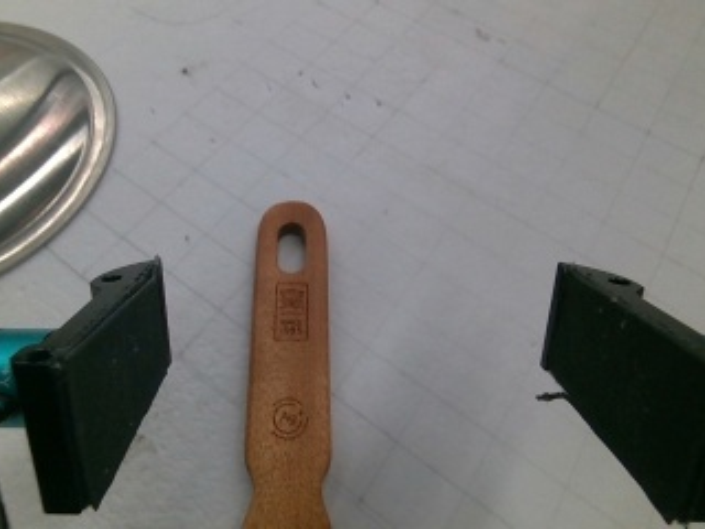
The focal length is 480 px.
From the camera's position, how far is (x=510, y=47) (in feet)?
0.796

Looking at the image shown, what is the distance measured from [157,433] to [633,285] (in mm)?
131

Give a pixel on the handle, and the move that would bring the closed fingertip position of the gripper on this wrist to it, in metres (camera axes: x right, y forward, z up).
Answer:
(289, 331), offset (-0.019, 0.039, -0.014)

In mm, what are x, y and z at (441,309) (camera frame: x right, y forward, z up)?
(31, 172, -16)

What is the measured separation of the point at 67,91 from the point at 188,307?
0.117m

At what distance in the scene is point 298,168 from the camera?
19.5cm

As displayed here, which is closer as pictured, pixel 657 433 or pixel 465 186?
pixel 657 433

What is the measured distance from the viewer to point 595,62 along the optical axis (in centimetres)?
24.4

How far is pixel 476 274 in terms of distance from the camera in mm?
181

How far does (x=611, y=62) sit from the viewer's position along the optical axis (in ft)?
0.803

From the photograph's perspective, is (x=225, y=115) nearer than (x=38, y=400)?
No

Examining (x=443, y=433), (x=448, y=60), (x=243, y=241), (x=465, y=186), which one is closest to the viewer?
(x=443, y=433)

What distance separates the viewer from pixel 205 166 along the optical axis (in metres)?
0.190

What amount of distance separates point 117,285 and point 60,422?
30 mm

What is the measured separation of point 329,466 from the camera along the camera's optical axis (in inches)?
5.48

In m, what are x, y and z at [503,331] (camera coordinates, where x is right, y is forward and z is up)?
(0.052, 0.171, -0.023)

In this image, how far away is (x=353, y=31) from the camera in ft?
0.777

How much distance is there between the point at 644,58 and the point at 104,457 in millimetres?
287
